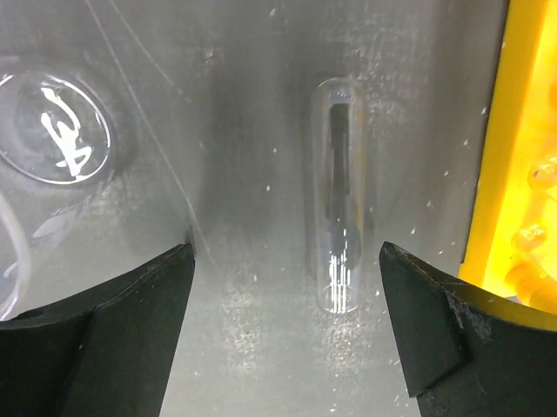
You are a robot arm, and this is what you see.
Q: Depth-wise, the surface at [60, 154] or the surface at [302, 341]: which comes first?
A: The surface at [60, 154].
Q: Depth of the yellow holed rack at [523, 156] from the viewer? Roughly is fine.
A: 13 centimeters.
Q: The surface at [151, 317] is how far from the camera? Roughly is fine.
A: 10 centimeters.
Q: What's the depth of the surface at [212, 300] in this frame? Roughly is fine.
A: 17 centimeters.
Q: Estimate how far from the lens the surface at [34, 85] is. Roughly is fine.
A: 11 centimeters.
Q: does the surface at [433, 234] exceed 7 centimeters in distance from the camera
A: Yes.
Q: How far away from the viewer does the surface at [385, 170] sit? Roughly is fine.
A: 14 centimeters.
